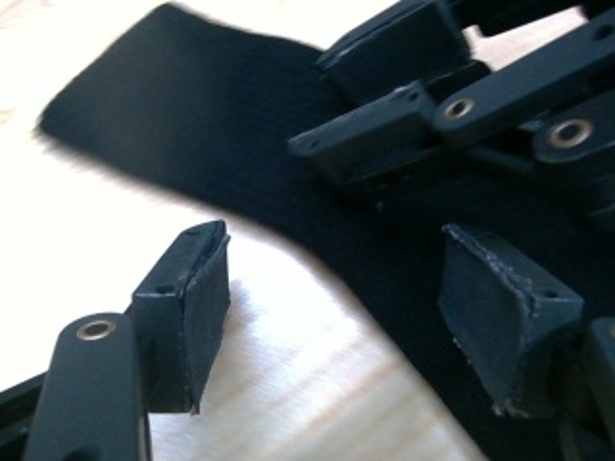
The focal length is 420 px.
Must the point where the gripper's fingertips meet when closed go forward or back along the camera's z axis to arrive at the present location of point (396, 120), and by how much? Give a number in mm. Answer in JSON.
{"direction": "back", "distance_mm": 24}

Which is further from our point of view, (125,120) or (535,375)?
(125,120)

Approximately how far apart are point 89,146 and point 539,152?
125 mm

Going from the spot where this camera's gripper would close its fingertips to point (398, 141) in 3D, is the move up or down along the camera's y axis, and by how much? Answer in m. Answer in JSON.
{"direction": "up", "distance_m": 0.028}

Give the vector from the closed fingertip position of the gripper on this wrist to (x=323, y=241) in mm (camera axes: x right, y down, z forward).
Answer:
(-2, -5, 2)

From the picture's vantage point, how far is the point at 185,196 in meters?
0.12

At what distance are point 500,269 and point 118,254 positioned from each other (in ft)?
0.31

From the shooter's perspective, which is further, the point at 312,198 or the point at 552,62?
the point at 312,198

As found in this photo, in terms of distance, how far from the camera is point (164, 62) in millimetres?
150

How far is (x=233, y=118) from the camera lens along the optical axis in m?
0.14

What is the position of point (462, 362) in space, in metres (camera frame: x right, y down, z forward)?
(0.032, 0.027, 0.087)

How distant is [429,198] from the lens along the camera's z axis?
0.11 m

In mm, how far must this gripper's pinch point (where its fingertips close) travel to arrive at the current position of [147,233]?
52

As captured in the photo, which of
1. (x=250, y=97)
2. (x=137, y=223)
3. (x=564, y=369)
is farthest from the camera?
(x=250, y=97)

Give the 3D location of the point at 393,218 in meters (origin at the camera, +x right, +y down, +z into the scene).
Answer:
(0.022, -0.003, 0.107)

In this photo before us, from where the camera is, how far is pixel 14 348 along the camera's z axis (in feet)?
0.32

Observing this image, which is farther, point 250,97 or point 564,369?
point 250,97

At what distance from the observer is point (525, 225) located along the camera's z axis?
10.5 cm

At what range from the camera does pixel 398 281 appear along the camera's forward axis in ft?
0.32

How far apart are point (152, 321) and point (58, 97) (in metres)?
0.11

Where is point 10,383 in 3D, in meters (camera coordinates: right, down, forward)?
(-0.069, 0.036, 0.095)

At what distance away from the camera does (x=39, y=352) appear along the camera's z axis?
3.88 inches

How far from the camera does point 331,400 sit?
3.78 inches

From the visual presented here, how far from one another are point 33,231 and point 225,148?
2.37 inches

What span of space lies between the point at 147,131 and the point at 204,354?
0.09 metres

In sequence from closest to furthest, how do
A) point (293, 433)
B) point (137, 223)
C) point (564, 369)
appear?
point (564, 369) → point (293, 433) → point (137, 223)

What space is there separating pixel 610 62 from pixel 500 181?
27 millimetres
